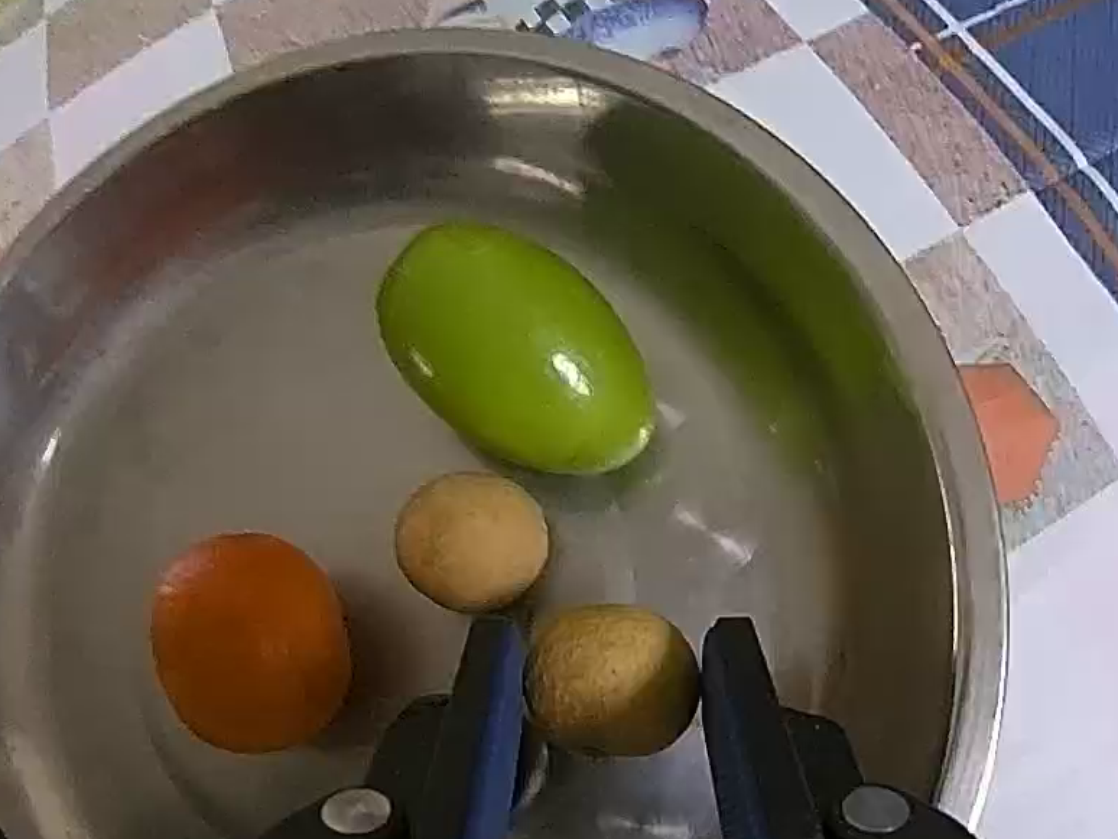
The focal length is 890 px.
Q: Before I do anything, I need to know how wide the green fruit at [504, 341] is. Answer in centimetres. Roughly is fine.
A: ~3 centimetres.
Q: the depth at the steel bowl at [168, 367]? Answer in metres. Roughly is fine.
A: ~0.19 metres.
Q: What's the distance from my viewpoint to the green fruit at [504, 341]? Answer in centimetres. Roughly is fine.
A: ~15 centimetres.
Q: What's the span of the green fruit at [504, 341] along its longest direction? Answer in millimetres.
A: ~55 millimetres.
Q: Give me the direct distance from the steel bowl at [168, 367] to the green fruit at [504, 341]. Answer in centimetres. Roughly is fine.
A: ~10 centimetres.
